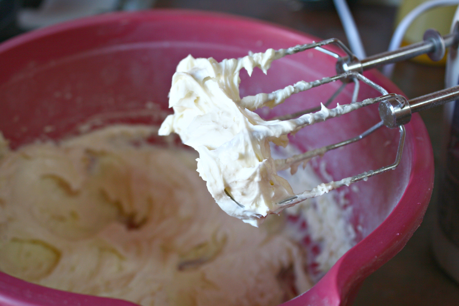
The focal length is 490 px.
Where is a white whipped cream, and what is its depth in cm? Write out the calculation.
Location: (237, 133)
Edges: (192, 56), (280, 210)
Size in the image = sqrt((280 - 192)^2 + (210 - 56)^2) = 177 px
Real size: about 7.8 cm
Distance from the camera = focal length * real size / size in the image = 490 * 7.8 / 177 = 21.6 cm
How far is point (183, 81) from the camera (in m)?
0.233
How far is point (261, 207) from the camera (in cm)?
20.7
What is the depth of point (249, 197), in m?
0.209
